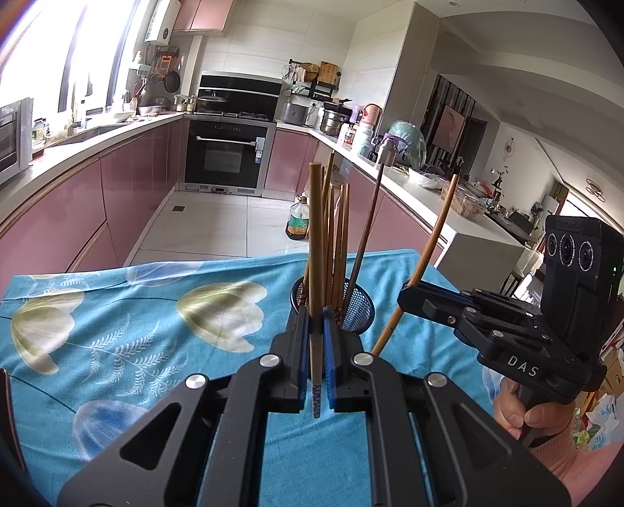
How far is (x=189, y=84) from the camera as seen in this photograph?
6.100ft

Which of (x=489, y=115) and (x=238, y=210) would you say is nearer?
(x=238, y=210)

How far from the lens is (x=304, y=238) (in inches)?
77.28

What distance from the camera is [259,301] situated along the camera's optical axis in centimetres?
34.0

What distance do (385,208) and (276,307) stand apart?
77.9 cm

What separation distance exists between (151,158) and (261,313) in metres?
1.594

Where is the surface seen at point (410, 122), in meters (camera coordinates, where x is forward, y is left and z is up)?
(1.608, -0.772, 1.040)

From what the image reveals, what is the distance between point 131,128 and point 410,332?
1.481 metres

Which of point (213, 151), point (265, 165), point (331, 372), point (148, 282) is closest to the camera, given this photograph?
point (331, 372)

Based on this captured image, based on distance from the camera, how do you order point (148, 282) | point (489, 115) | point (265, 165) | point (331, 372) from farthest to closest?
point (489, 115), point (265, 165), point (148, 282), point (331, 372)

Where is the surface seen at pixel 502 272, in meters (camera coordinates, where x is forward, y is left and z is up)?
(0.836, -0.855, -0.093)

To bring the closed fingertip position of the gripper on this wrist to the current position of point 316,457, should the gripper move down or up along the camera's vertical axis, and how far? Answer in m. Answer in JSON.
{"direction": "down", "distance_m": 0.172}

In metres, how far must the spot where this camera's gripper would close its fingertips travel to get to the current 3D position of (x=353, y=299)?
0.154

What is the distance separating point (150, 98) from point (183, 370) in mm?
2690

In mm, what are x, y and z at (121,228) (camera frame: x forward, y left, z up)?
(985, 1040, 127)

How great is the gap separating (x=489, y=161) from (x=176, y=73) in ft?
17.918

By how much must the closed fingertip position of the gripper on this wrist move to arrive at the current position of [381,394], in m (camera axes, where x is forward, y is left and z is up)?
(-0.069, -0.021, -0.008)

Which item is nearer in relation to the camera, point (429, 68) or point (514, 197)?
point (429, 68)

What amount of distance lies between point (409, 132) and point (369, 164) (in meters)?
0.635

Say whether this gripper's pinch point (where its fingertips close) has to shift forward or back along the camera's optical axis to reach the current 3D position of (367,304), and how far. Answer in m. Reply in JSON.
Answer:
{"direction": "forward", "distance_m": 0.123}

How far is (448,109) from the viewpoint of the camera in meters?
2.818

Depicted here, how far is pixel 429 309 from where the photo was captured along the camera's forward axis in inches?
5.40

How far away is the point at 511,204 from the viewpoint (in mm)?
3441

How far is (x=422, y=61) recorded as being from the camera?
1.282 meters

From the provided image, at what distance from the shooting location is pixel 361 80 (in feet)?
5.978

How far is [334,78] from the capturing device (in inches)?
88.32

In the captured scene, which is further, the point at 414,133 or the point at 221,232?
the point at 221,232
